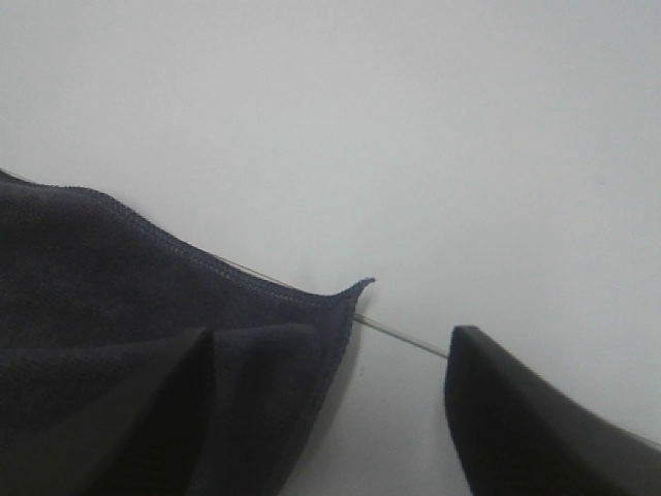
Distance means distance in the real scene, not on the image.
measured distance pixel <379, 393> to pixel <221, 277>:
7.4 centimetres
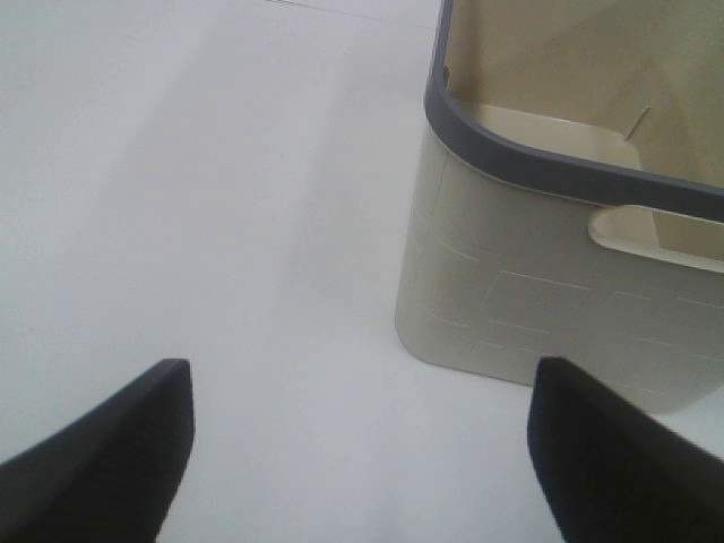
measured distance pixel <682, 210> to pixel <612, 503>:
17.9 centimetres
